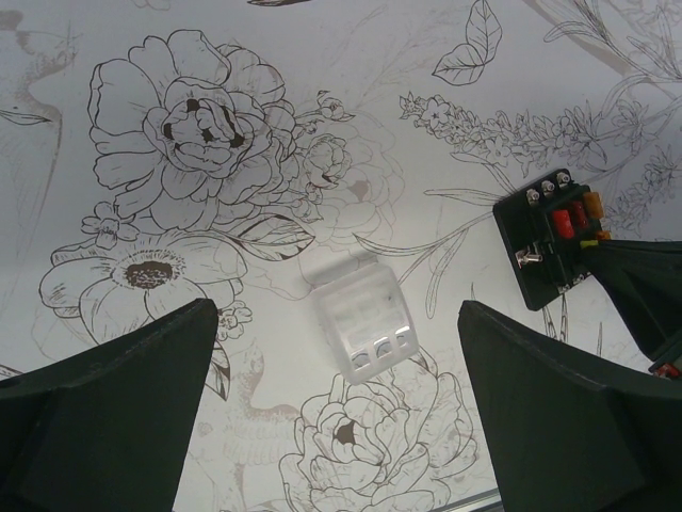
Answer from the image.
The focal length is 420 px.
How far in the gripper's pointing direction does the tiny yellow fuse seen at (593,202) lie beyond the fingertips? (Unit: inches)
5.1 inches.
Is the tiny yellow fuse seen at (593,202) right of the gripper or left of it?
Right.
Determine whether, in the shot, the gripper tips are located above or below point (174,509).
Above.
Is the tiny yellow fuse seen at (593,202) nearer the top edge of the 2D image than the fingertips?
Yes.
